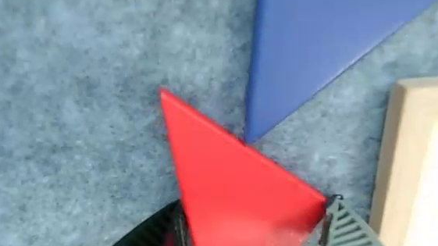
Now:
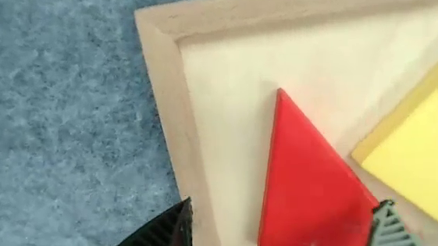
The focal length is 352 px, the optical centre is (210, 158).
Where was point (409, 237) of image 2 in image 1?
on the gripper
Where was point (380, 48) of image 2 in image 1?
out of view
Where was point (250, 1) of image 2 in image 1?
out of view
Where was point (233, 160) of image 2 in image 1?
out of view
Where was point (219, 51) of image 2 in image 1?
out of view
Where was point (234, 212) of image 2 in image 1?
out of view
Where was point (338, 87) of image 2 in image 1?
out of view
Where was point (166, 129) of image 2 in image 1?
out of view
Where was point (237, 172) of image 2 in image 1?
out of view
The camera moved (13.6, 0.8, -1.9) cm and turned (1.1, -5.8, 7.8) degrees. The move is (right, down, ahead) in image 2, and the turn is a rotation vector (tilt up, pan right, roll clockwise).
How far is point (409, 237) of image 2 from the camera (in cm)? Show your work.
Match in image 1: it moves with the camera, so can't triangulate
Depth by eye ≈ 10.1 cm
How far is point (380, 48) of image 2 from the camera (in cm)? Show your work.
Match in image 1: out of view, so can't triangulate
Depth by eye ≈ 11.0 cm
